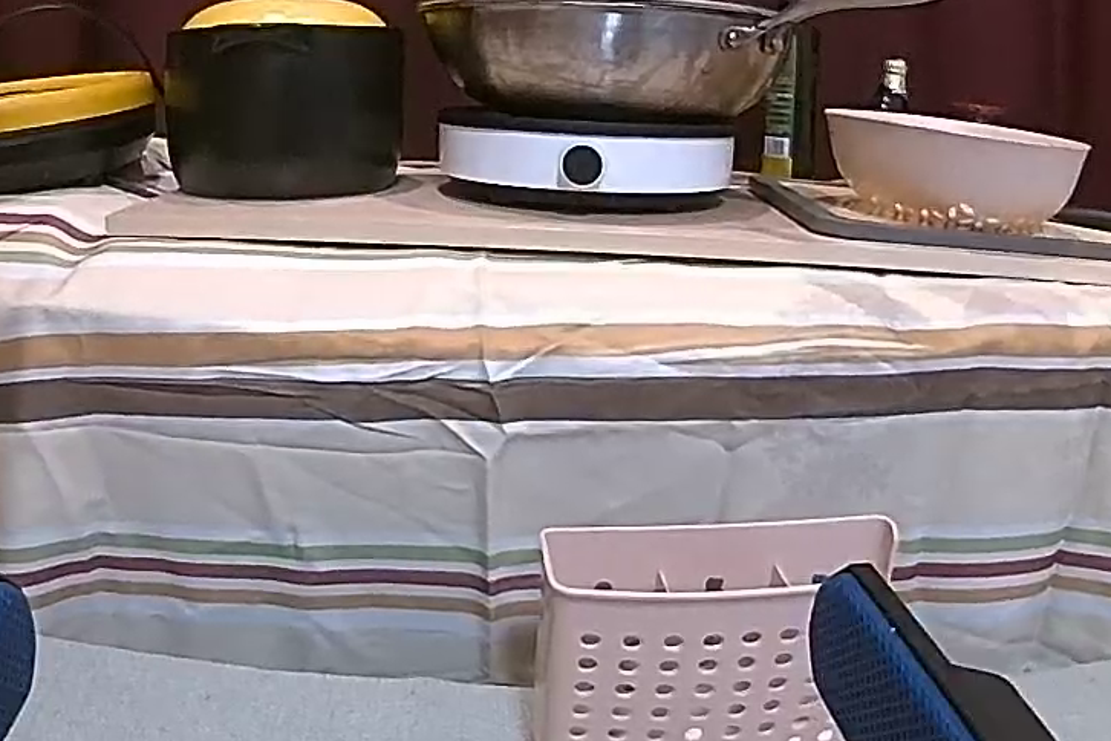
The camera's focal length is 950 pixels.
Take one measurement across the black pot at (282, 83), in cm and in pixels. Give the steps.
Real span ≈ 20.7 cm
Opposite edges: (166, 82), (401, 82)
Span in the image = 401 - 166 = 235 px
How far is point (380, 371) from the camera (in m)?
0.614
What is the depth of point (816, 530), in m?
0.456
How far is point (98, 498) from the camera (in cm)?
66.8
